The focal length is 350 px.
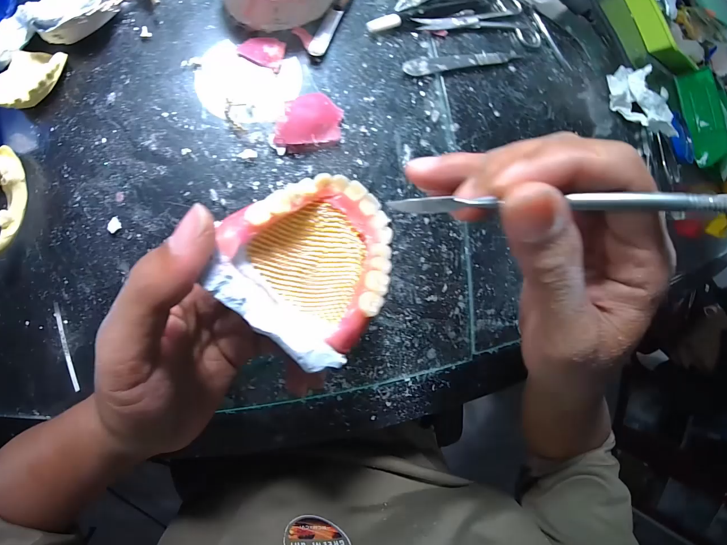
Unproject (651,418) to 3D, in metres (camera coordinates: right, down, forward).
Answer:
(1.530, 0.756, 1.229)

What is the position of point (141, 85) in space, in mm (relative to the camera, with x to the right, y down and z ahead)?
(-136, -117, 160)

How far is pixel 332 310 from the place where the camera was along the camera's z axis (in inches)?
4.81

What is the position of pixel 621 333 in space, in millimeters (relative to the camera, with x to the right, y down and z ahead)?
(92, 22, 97)

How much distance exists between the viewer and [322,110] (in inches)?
7.28

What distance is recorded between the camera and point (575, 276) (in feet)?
0.296

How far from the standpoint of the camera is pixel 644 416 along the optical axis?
1.291 meters

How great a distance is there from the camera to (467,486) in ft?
0.875

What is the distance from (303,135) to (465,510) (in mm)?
286

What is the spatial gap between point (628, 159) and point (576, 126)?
242 mm

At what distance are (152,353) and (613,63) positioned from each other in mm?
497

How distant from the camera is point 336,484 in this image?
256 millimetres

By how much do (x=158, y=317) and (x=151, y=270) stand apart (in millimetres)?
15

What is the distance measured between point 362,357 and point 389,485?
0.154 metres

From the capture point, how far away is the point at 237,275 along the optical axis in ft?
0.350

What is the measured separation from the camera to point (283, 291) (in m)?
0.122

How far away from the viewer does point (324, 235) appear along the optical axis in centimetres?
13.8
